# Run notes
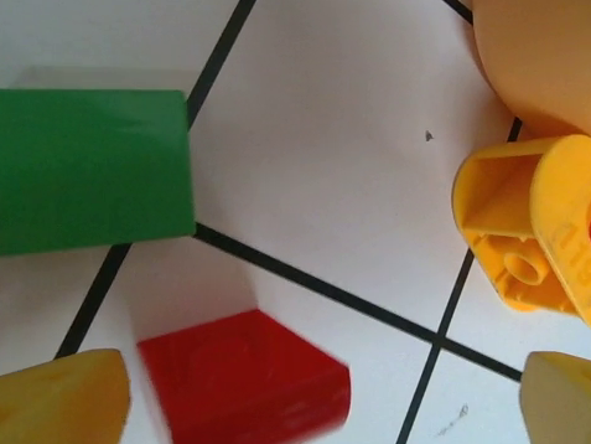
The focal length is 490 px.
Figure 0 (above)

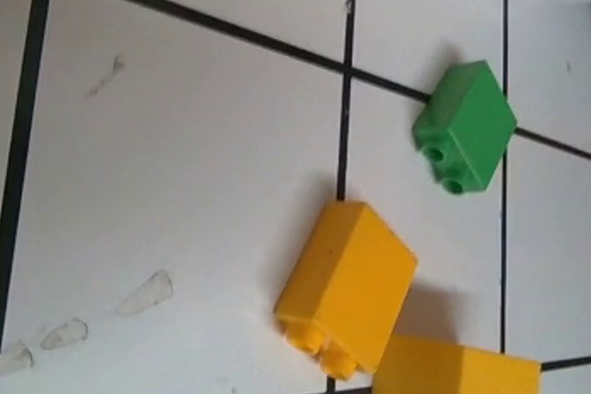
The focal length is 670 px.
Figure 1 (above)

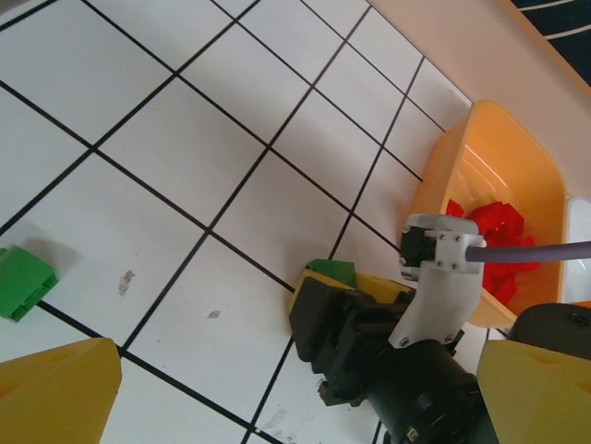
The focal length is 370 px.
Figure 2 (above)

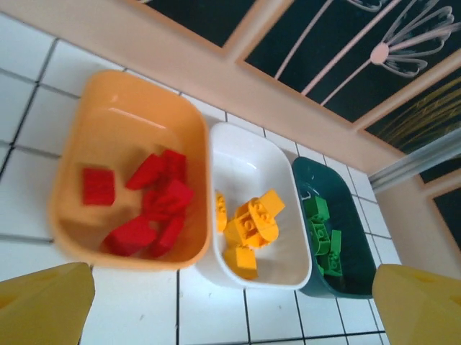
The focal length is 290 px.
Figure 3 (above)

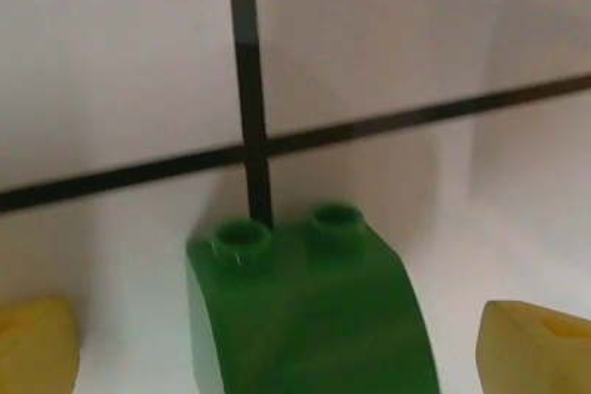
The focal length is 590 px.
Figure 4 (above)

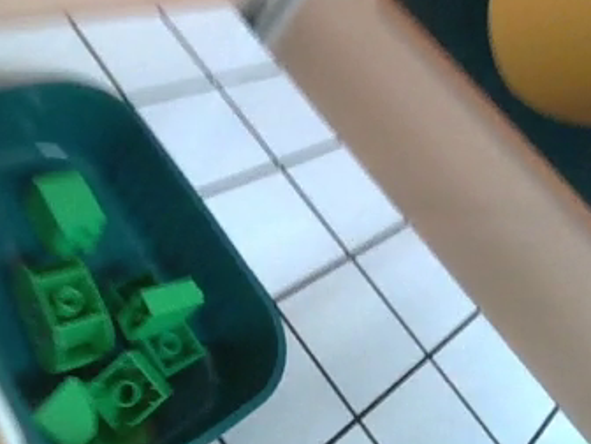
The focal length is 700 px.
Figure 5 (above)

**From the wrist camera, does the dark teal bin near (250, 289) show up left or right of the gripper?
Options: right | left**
left

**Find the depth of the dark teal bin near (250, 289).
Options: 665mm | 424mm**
424mm

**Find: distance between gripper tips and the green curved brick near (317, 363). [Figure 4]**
14mm

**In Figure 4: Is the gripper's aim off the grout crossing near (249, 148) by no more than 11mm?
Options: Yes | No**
No

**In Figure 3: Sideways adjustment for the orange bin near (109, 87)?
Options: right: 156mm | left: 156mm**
left: 156mm

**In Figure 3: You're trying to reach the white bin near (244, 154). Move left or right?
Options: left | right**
right

